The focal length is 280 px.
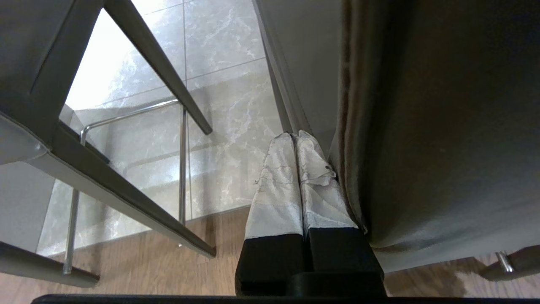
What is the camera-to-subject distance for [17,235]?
0.830 metres

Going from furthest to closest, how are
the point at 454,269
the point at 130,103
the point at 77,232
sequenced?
the point at 130,103
the point at 77,232
the point at 454,269

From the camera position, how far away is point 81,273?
28.43 inches

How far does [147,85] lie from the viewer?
1055 millimetres

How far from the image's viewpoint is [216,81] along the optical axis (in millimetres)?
1017

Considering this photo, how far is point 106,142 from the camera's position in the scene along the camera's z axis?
94.9 centimetres

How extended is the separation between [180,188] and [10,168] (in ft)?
2.146

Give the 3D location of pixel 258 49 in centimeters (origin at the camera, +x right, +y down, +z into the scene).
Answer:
(-5.1, -41.8, 107.1)

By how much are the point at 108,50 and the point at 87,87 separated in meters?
0.205

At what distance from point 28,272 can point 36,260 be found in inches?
1.10

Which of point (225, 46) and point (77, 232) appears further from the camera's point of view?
point (225, 46)

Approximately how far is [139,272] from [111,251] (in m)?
0.112

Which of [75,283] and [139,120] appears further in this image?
[139,120]

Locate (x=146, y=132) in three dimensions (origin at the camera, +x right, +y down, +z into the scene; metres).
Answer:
(-0.439, -0.082, 0.952)

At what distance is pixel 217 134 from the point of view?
2.981 ft

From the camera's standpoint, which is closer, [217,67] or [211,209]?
[211,209]

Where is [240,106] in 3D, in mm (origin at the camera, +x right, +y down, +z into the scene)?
(-109, -172, 948)

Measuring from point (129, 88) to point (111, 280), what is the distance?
69.6cm

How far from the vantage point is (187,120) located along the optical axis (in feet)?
3.126

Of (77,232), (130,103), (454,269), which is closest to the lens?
(454,269)

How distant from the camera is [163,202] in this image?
32.48 inches

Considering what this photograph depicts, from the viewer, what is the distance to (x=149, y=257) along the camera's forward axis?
0.754 metres

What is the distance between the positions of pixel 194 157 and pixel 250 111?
0.796 ft
